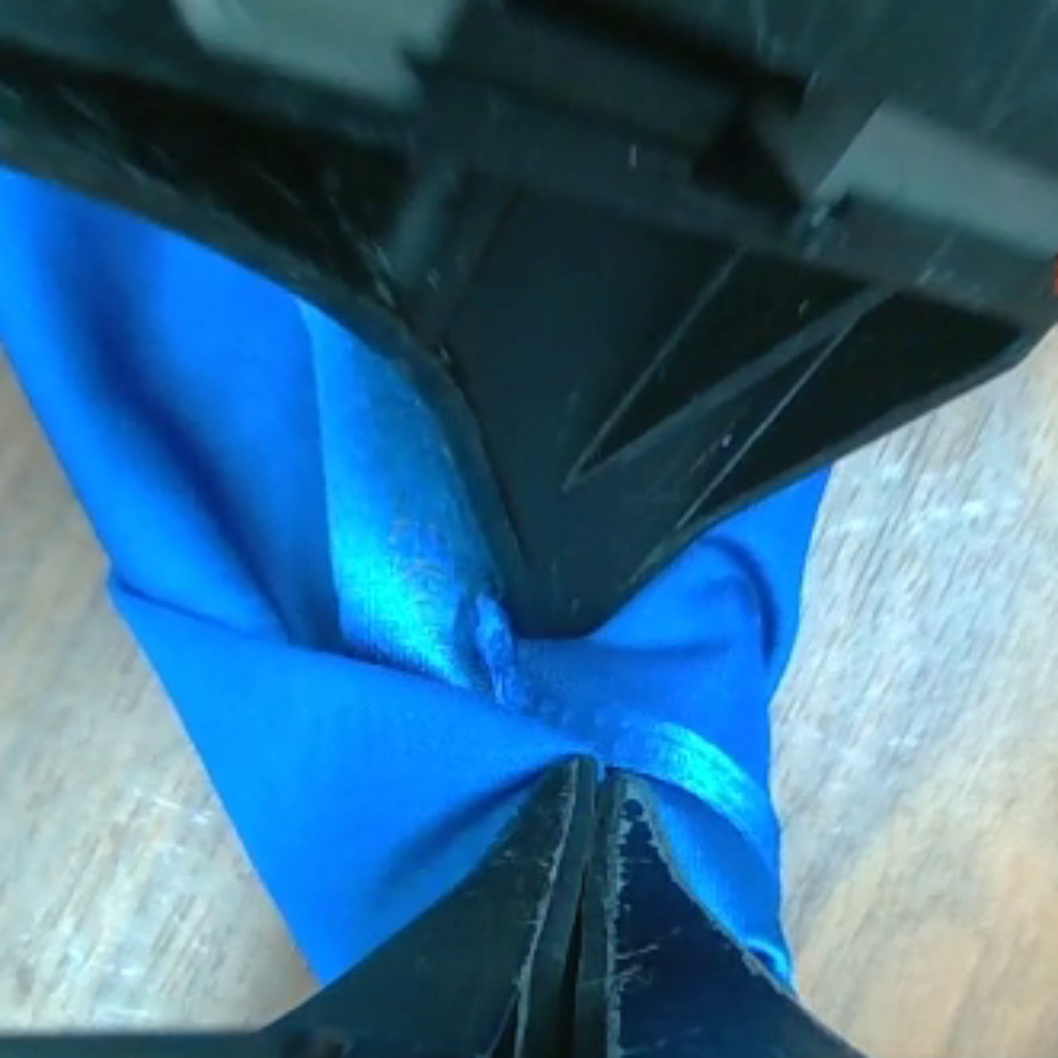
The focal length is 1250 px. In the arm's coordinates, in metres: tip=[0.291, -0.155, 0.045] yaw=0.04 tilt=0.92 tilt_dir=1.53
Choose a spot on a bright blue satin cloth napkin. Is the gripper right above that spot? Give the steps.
Bright blue satin cloth napkin: at (257, 468)
Spot straight below the gripper: (584, 784)
Gap right in the image: about -0.044 m
Gap up in the image: about 0.043 m
Image right, in the arm's axes = (cos(yaw), sin(yaw)) = (cos(0.04), sin(0.04)) = (0.999, 0.040)
Image up, in the arm's axes = (-sin(yaw), cos(yaw)) = (-0.040, 0.999)
Move = gap right * image right + gap up * image up = -0.044 * (0.999, 0.040) + 0.043 * (-0.040, 0.999) = (-0.046, 0.041) m
Goal = tip + move = (0.291, -0.155) + (-0.046, 0.041) = (0.245, -0.114) m
Length of the move = sqrt((-0.046)^2 + 0.041^2) = 0.062 m
Lined up (within 0.02 m)? 0.062 >= 0.02, so no
